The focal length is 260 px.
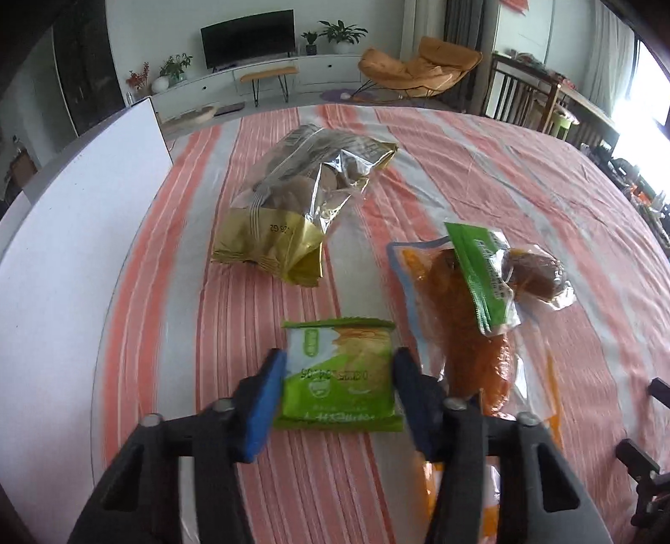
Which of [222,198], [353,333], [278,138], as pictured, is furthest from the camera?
[278,138]

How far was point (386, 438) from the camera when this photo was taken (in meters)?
0.10

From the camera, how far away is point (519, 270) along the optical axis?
0.414 ft

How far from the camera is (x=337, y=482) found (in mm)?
88

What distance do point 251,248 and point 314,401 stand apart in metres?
0.09

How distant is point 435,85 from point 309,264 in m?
1.74

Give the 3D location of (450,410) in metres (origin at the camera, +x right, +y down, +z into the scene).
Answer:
(0.036, 0.042, 0.067)

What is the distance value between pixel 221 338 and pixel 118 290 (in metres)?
0.11

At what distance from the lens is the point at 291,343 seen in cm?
12.1

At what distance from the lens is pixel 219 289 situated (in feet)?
0.49

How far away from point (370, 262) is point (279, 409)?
0.10 meters

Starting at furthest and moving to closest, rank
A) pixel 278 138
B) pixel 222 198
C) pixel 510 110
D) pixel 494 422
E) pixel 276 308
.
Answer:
1. pixel 510 110
2. pixel 278 138
3. pixel 222 198
4. pixel 276 308
5. pixel 494 422

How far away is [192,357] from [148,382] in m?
0.04

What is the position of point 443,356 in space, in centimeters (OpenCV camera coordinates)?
(5.7, 4.3, 12.3)

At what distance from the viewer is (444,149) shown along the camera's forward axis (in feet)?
0.86

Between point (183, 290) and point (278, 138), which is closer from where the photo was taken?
point (183, 290)

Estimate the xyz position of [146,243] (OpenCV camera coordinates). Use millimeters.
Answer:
(-160, -28, 179)

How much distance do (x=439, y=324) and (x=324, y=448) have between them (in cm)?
8.7

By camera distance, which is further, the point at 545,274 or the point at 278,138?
the point at 278,138

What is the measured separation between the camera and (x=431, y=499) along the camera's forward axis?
78 mm

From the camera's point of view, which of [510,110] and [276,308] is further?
[510,110]

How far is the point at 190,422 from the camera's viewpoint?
63 millimetres

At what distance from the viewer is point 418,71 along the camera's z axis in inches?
49.65
